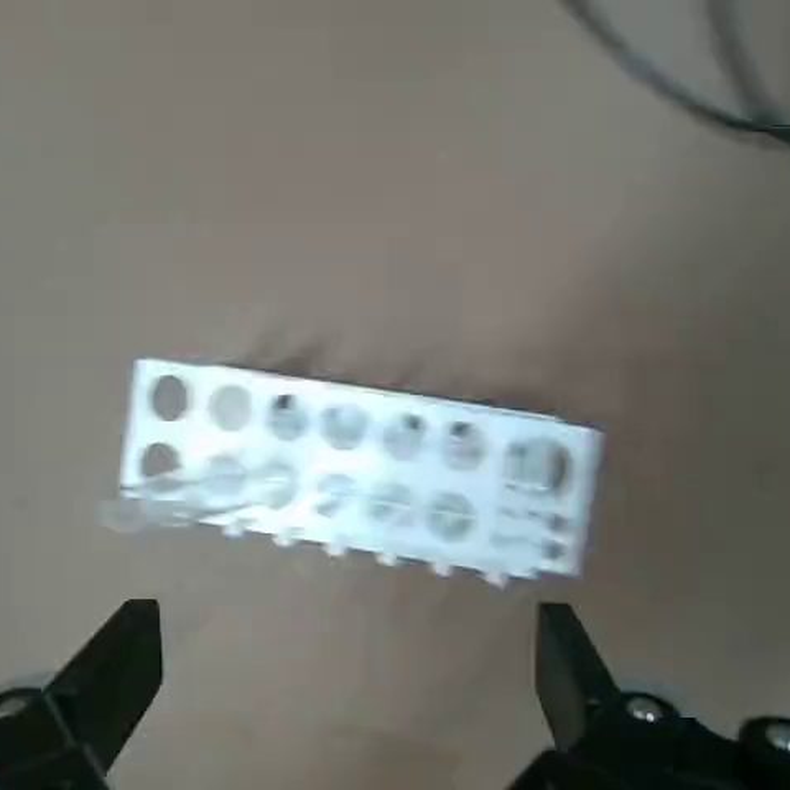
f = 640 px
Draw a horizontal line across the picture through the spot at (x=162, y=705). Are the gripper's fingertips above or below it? above
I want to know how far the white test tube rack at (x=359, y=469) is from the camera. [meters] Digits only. 0.308
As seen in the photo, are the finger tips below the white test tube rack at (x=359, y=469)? yes
